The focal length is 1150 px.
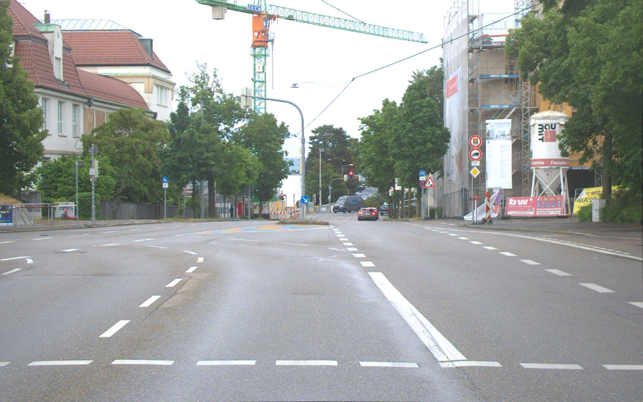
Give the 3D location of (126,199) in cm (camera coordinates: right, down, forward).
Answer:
(-1235, 14, 7351)

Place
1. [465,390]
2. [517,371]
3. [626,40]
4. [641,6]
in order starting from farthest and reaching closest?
[641,6] > [626,40] > [517,371] > [465,390]

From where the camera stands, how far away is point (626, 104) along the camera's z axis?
39.5 m

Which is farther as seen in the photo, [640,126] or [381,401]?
[640,126]

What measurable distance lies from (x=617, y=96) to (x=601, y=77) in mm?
1693

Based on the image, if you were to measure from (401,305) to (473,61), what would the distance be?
63919 millimetres

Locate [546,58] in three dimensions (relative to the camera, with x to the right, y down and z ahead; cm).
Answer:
(1037, -625, 5230)

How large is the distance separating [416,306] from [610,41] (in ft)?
90.1

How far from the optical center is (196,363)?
9919 millimetres

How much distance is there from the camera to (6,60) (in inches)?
2317

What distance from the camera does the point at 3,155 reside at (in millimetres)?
62584

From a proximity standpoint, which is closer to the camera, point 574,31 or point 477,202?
point 574,31

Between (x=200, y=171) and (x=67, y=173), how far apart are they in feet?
38.4

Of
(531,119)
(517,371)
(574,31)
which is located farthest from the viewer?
(531,119)

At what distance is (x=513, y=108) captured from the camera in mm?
76591

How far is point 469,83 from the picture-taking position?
78.7 meters

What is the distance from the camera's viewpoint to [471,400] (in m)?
8.31

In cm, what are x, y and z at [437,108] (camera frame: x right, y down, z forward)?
(778, -579, 7564)

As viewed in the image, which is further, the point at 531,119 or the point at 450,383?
the point at 531,119

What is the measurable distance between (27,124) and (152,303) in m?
47.3

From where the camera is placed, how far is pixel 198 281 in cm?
1839

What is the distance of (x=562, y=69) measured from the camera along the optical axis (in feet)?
153

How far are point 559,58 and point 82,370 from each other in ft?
148
